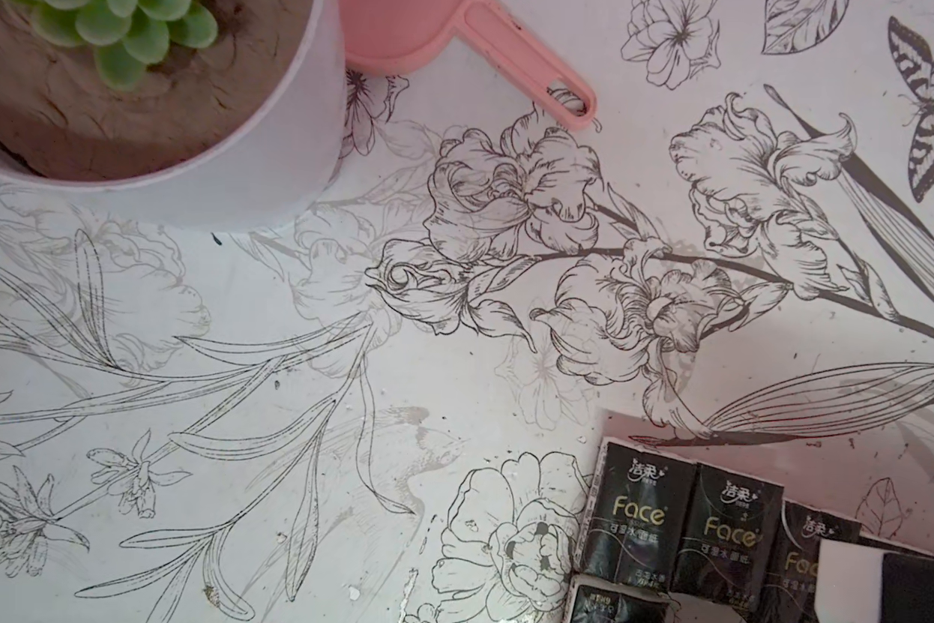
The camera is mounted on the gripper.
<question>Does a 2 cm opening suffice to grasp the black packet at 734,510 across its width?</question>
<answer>no</answer>
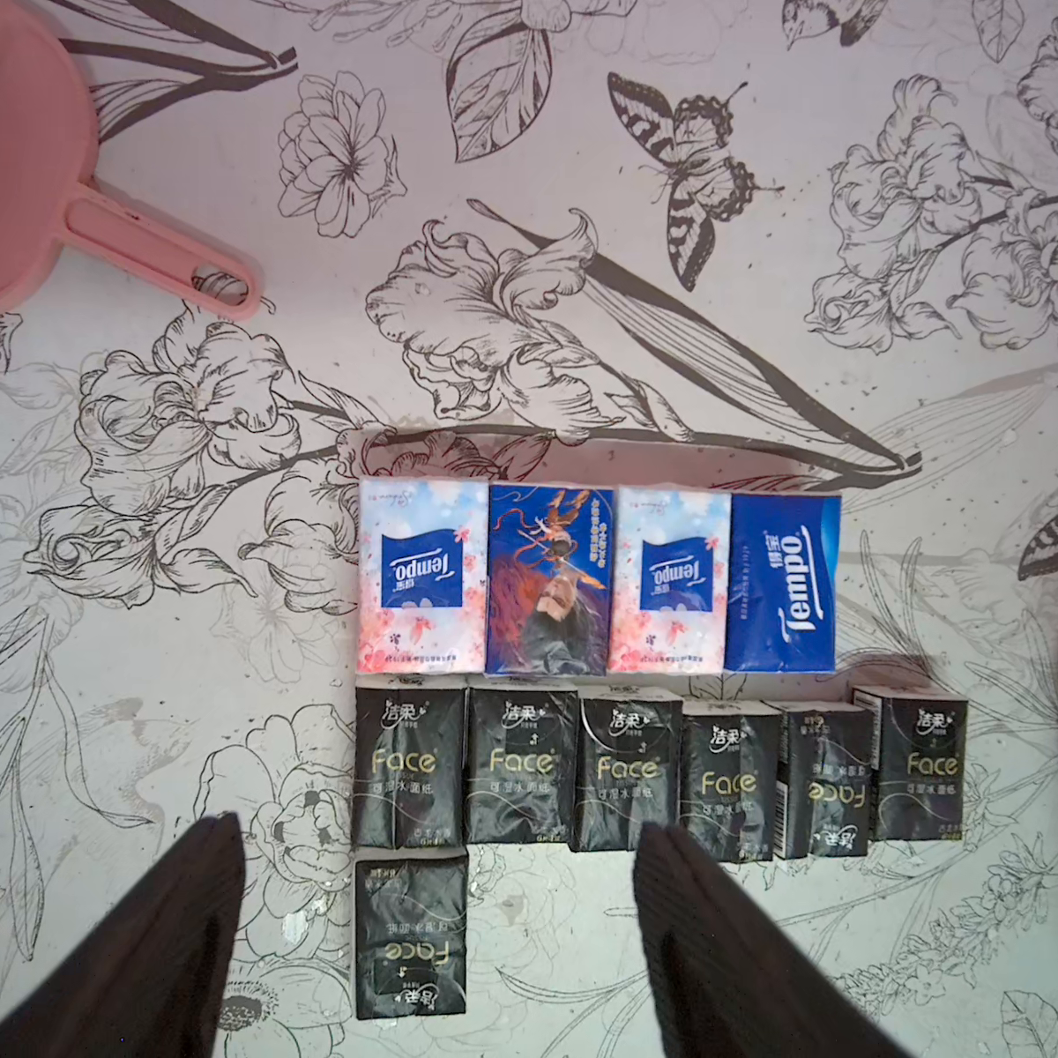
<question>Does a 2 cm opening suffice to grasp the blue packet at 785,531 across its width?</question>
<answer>no</answer>
